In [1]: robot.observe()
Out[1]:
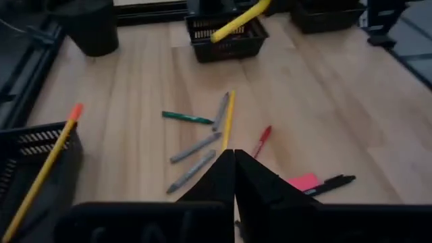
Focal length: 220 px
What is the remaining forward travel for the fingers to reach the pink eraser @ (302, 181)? Along the tool axis, the pink eraser @ (302, 181) sits beyond the tool tip by 0.152 m.
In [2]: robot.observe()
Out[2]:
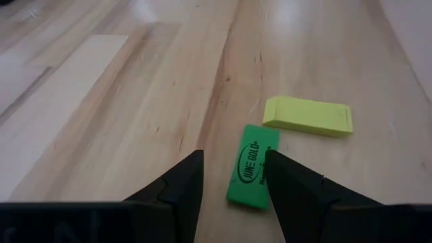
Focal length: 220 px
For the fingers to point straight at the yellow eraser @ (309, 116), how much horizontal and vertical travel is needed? Before approaching the yellow eraser @ (309, 116), the arm must first move 0.045 m to the right and 0.015 m up.
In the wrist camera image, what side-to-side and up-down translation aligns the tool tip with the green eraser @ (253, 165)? Centering the claw on the green eraser @ (253, 165) means moving it 0.009 m to the right and 0.005 m down.
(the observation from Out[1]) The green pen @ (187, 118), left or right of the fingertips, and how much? The left/right displacement of the green pen @ (187, 118) relative to the tool tip is 0.061 m to the left.
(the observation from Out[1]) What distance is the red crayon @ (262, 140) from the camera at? Measured from the camera, the red crayon @ (262, 140) is 0.337 m away.
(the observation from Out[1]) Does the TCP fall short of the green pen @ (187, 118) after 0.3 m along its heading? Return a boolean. false
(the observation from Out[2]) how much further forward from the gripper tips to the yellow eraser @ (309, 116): Ignoring sideways offset, the yellow eraser @ (309, 116) is ahead of the fingertips along the approach axis by 0.028 m.
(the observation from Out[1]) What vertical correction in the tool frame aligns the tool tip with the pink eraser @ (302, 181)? Measured in the wrist cam image, the pink eraser @ (302, 181)'s vertical distance from the end effector's aim line is 0.118 m down.
